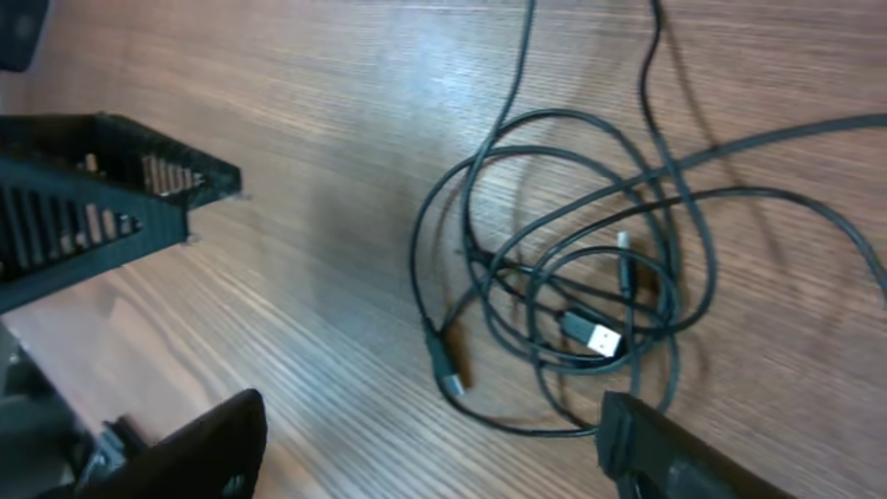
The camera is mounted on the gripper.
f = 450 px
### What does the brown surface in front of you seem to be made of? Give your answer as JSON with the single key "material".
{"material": "wood"}

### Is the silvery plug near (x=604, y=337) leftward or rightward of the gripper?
right

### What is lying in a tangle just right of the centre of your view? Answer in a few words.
Thin black cables with plugs

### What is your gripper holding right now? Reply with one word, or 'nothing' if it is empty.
Nothing

